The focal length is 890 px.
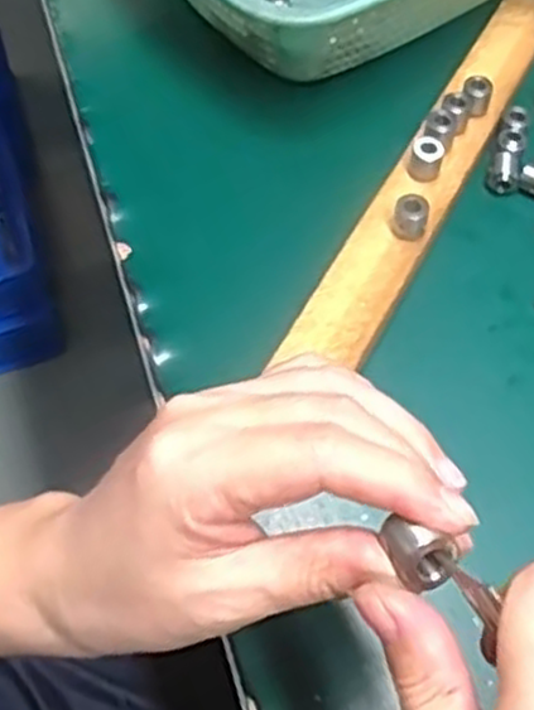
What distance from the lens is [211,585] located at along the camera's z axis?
0.828ft

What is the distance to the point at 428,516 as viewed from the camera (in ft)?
0.765

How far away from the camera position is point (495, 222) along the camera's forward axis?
17.40 inches

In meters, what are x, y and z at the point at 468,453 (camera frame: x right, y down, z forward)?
(0.087, 0.041, 0.387)

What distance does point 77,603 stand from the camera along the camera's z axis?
268mm

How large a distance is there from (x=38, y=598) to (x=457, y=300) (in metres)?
0.229

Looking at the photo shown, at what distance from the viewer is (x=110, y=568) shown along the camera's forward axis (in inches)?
10.14

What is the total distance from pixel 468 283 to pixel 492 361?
0.042 m

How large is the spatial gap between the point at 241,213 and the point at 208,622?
791mm

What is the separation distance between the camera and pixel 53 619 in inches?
10.85

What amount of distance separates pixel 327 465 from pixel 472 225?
24.4 centimetres

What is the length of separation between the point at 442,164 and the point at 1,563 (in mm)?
273

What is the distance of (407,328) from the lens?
410 mm

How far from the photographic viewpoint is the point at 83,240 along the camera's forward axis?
1.256 meters

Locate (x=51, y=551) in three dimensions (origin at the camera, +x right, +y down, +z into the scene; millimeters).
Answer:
(-62, 56, 279)

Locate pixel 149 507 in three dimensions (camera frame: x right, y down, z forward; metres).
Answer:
(-0.030, 0.039, 0.246)

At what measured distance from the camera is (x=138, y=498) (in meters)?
0.248

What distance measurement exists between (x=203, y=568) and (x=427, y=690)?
65 mm
